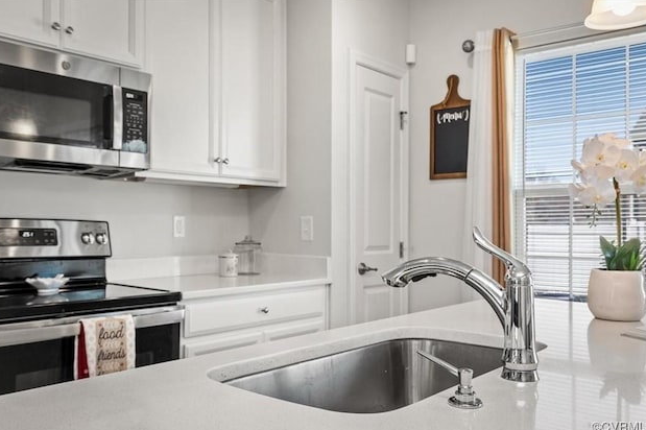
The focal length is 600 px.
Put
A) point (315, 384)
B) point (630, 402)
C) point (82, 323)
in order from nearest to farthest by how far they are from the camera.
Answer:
point (630, 402)
point (315, 384)
point (82, 323)

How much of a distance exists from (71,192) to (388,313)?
74.4 inches

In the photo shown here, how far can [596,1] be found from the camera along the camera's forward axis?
1.90 metres

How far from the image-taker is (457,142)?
3565 millimetres

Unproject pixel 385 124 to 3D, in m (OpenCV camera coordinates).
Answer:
(0.38, -0.55, 3.61)

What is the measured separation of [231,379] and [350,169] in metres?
2.26

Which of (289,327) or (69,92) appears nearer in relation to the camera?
(69,92)

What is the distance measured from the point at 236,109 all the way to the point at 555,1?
71.6 inches

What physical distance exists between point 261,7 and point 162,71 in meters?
0.79

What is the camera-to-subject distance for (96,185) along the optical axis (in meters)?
2.86

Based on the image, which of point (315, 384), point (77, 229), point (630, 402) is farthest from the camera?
point (77, 229)

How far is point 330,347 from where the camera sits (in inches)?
54.6

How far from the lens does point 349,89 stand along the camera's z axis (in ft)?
10.9

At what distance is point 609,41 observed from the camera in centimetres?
311

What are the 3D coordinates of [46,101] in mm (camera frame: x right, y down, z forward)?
(-1065, -436, 2299)

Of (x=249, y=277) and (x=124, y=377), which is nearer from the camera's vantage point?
(x=124, y=377)

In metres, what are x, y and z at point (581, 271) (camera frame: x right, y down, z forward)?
(1.37, 0.30, 3.17)

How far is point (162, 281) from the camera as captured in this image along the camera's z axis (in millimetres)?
2895

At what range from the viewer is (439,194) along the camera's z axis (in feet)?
12.0

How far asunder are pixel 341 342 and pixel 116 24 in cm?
187

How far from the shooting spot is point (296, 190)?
336 centimetres

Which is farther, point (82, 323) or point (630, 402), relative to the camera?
point (82, 323)

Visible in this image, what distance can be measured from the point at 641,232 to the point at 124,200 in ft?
8.42
